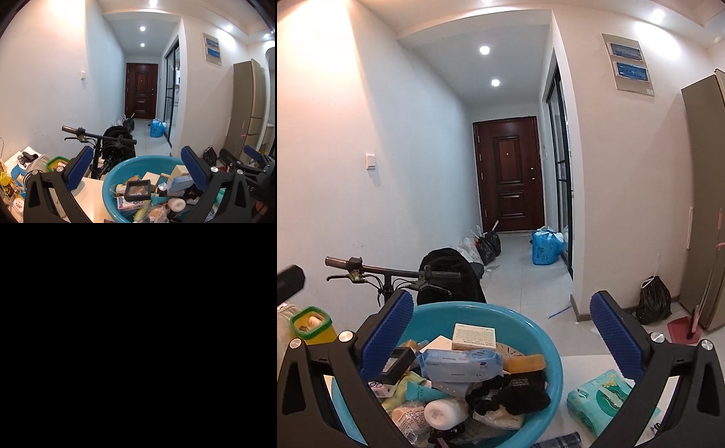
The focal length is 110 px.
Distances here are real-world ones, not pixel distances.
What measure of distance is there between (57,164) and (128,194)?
334mm

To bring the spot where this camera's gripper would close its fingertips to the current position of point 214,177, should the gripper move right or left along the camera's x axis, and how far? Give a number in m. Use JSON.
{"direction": "right", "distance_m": 0.057}

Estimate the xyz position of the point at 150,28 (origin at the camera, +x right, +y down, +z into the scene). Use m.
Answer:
(0.268, -1.777, 1.595)

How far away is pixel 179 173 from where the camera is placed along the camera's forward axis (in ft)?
0.80

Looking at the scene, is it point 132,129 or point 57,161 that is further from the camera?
point 132,129

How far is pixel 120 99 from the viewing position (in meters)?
3.23

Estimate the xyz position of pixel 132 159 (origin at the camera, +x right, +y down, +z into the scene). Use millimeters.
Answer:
(-20, 171, 391)

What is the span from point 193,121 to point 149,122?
2.48m

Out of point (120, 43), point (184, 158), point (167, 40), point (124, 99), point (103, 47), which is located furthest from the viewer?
point (124, 99)

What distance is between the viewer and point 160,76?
131.68 inches

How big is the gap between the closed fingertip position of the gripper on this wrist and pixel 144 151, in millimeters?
1933

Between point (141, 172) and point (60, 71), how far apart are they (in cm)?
92.7

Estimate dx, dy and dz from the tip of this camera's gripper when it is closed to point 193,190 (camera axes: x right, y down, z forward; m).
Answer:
(0.157, 0.173, 0.077)

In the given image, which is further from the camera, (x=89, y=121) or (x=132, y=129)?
(x=132, y=129)

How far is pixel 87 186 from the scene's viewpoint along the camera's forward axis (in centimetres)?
31.5

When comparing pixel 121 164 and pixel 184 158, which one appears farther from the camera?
pixel 121 164

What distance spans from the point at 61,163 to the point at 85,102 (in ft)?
3.12

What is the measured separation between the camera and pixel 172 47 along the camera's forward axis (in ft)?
6.29

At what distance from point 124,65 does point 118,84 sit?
3.387 ft

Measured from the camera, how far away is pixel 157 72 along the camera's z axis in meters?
3.66

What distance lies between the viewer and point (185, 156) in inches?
3.81

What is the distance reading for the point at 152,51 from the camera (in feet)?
9.76

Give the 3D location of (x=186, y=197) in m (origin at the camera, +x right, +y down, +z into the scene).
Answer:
(0.136, 0.224, 0.202)

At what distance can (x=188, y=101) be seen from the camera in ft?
4.16

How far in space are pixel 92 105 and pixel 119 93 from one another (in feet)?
5.50

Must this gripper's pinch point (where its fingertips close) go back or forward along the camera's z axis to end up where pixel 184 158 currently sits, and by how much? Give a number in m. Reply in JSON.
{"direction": "back", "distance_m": 0.031}

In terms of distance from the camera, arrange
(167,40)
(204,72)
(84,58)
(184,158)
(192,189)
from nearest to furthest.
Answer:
(184,158), (192,189), (84,58), (204,72), (167,40)
